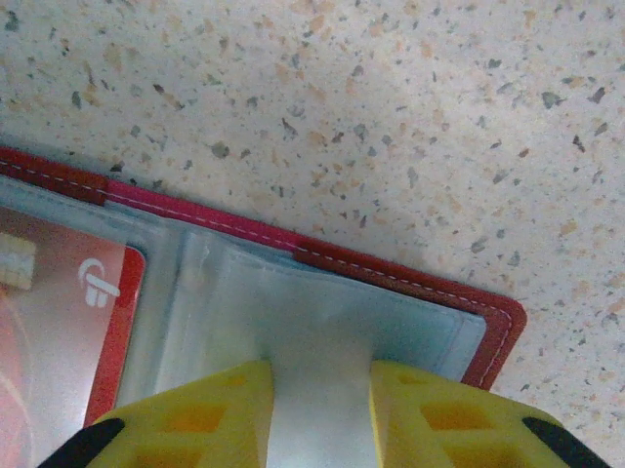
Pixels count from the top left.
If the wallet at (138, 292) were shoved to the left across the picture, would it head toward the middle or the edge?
The edge
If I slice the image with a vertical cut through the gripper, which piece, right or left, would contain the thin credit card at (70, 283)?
Left
